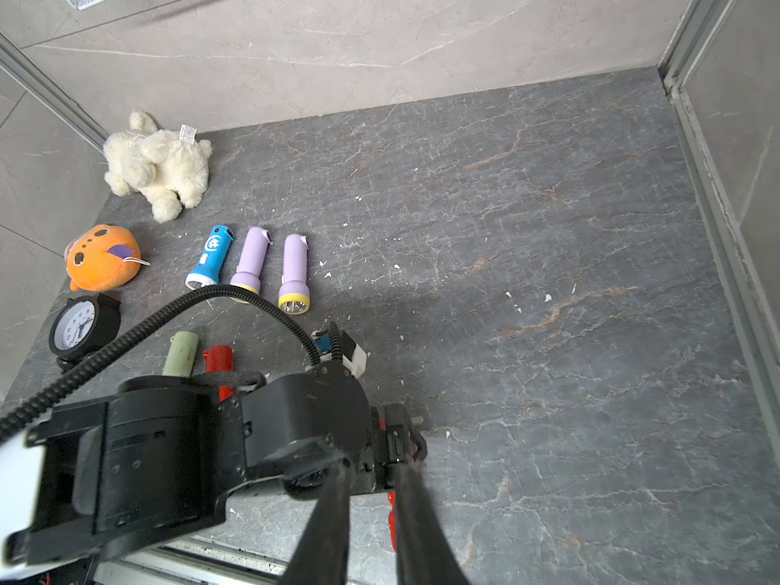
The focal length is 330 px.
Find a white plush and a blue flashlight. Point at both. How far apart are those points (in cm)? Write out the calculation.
White plush: at (156, 165), depth ≈ 60.8 cm
Blue flashlight: at (215, 246), depth ≈ 56.5 cm
Gap in the image plane ≈ 19.5 cm
Depth gap = 60.8 − 56.5 = 4.3 cm
Distance = √(gap in the image plane² + depth gap²) = √(19.5² + 4.3²) = 20.0 cm
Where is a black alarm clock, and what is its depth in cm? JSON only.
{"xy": [85, 327], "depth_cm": 56.6}
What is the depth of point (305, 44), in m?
0.567
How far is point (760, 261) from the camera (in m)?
0.383
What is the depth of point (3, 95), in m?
0.656
